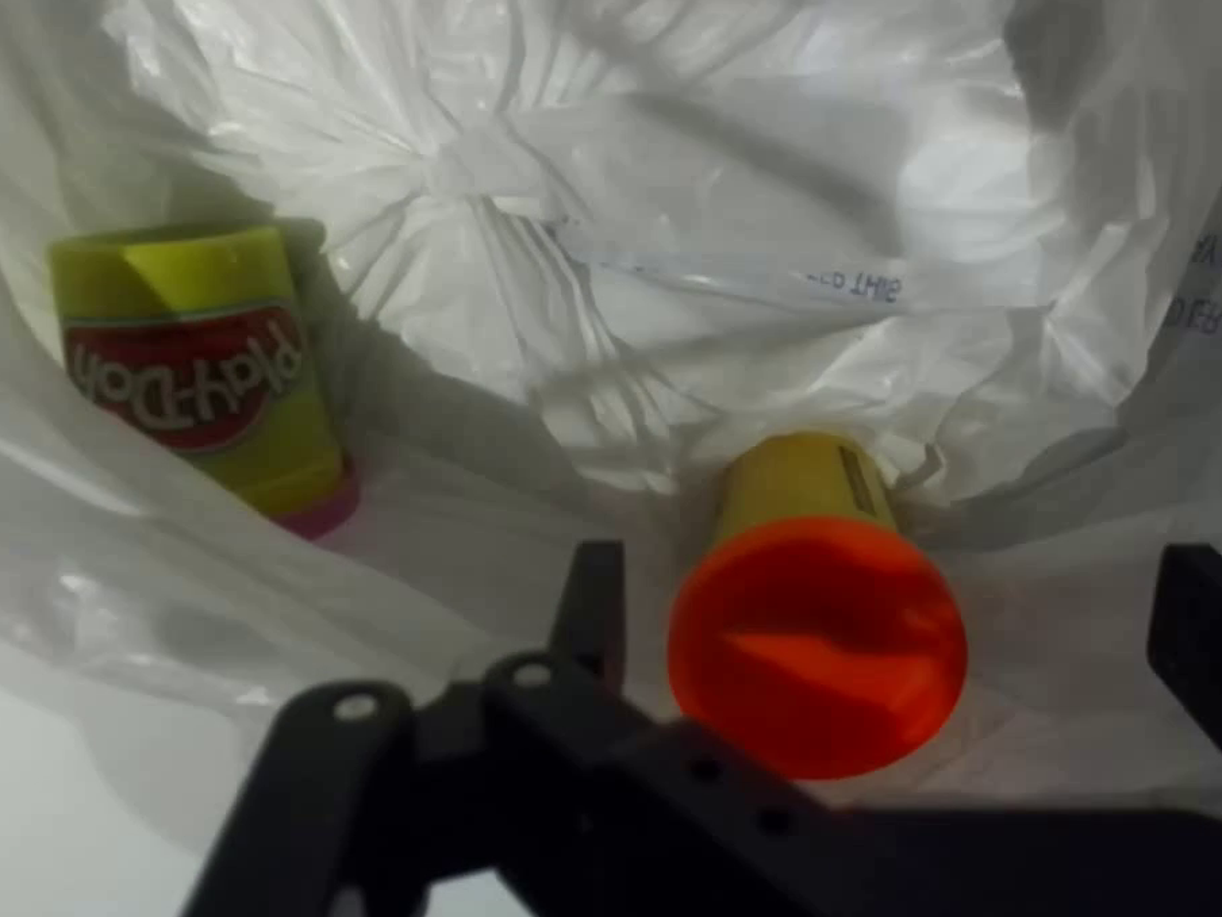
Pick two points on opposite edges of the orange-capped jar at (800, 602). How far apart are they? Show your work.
True span: about 4.7 cm
Edges: (700, 561), (965, 670)
Apparent span = sqrt((965 - 700)^2 + (670 - 561)^2) = 287 px
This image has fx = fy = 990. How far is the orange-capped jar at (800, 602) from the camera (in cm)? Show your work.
Distance = focal length * true span / apparent span = 990 * 4.7 / 287 = 16.2 cm
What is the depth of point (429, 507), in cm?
20.8
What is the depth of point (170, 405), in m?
0.165
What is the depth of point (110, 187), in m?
0.190
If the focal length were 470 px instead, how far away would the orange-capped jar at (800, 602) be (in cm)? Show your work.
Distance = focal length * true span / apparent span = 470 * 4.7 / 287 = 7.7 cm
